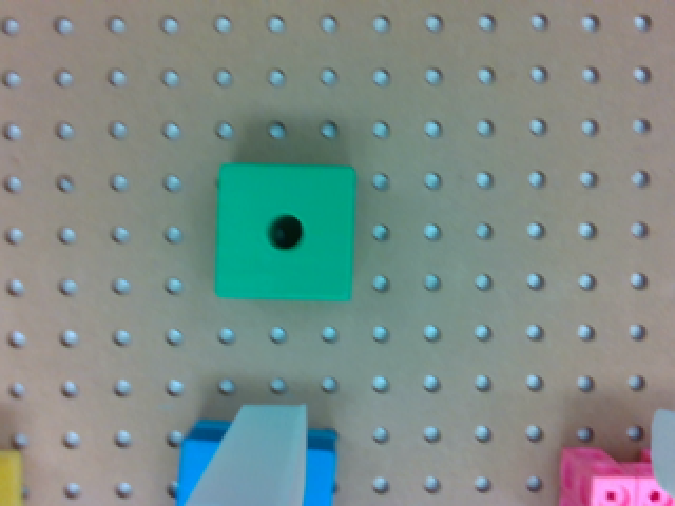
How far is pixel [610, 346] from where the picture was taken? Report lengths in cm.
32.2 centimetres
From pixel [222, 294], how far is pixel [610, 346]? Report lengths in cm.
19.1 centimetres
how far away is pixel [458, 199] from the camera in this shot
Report lengths in cm.
31.8 centimetres
Work out how far pixel [66, 209] is from the camera's viewpoint. Report lengths in cm.
31.6 centimetres
How distant is pixel [66, 209] from pixel [290, 98]? Report lengths in cm.
12.1 centimetres
Depth of pixel [222, 294] from the viewer? Report lengths in cm.
28.8 centimetres
Pixel [290, 98]: more than 47 centimetres from the lens or not? True or false?
false
